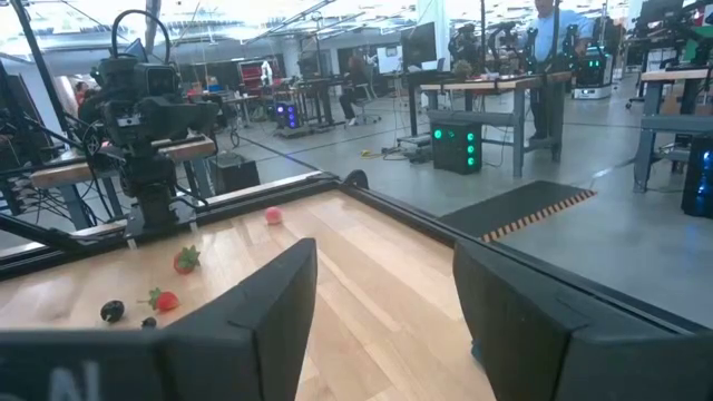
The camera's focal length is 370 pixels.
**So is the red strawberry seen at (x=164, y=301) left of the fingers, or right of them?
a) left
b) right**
a

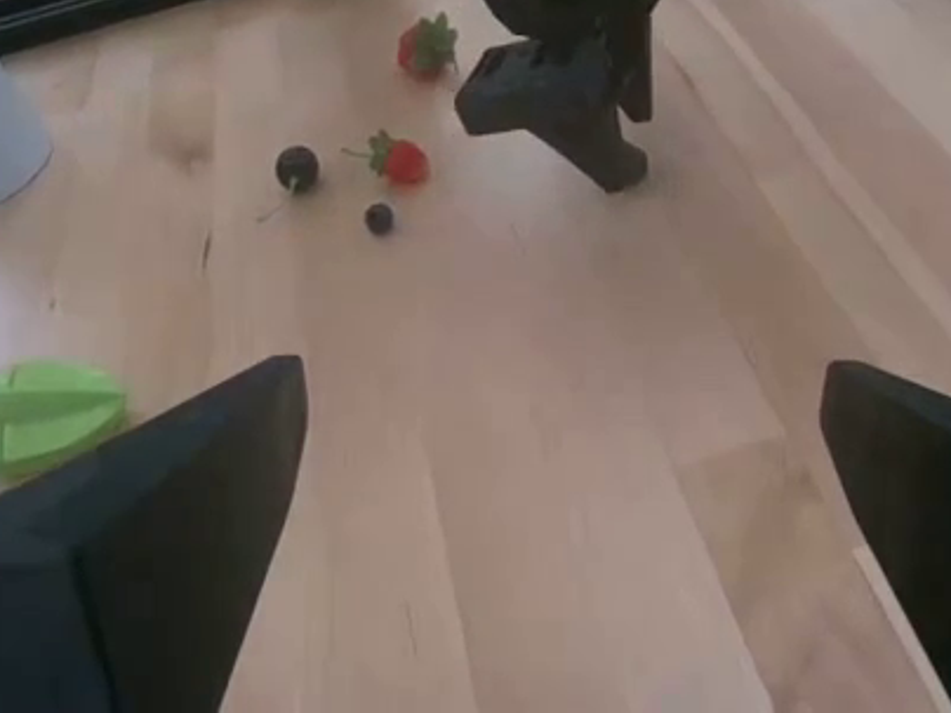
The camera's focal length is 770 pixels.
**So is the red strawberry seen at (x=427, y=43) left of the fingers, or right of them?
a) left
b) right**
a

